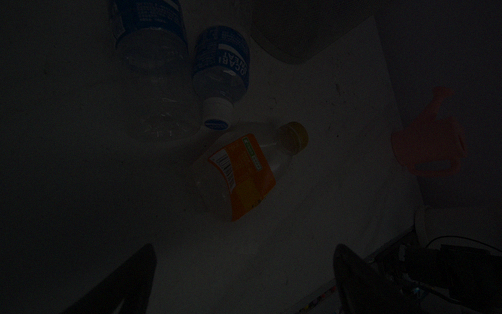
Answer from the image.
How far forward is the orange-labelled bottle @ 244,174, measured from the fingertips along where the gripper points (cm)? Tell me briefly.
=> To be level with the orange-labelled bottle @ 244,174, the gripper must still advance 10.6 cm.
